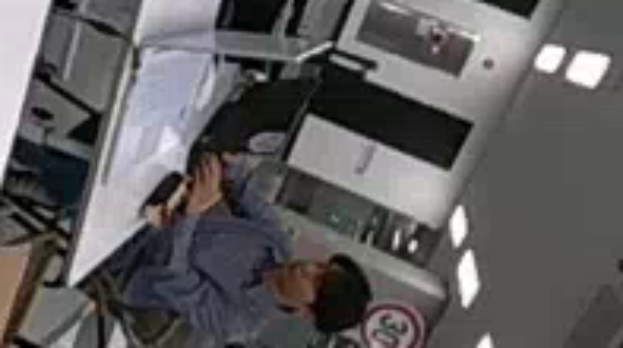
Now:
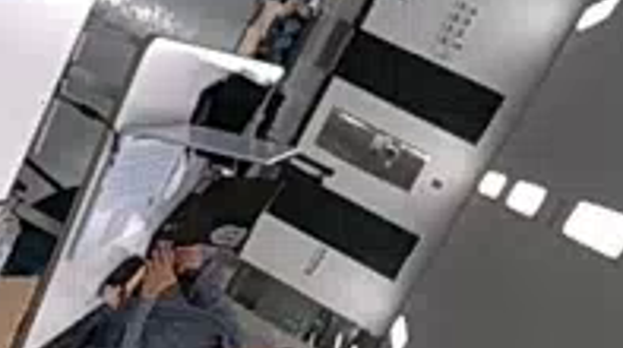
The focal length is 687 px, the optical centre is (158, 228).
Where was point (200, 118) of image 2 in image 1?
[225, 22]
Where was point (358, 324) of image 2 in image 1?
[416, 218]
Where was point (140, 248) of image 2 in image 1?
[178, 164]
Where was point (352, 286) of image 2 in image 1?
[406, 181]
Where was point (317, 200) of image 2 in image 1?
[363, 96]
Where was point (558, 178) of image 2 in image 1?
[622, 44]
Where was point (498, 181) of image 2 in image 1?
[555, 55]
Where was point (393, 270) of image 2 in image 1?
[448, 161]
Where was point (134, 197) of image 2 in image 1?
[164, 113]
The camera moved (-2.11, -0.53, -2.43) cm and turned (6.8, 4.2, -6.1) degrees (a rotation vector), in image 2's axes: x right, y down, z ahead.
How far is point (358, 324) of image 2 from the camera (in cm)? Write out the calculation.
In image 1: (416, 218)
Lens distortion: small
Corrected for the turn = (416, 218) rotated by (-6.8, -4.2, 6.1) degrees = (357, 323)
Shift in x = 357 - 358 = -1 px, too small to triangulate
Depth ≈ 1074.1 cm
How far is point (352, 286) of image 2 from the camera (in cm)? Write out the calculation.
In image 1: (406, 181)
Lens distortion: small
Corrected for the turn = (406, 181) rotated by (-6.8, -4.2, 6.1) degrees = (350, 286)
Shift in x = 350 - 352 = -2 px, too small to triangulate
Depth ≈ 1071.5 cm
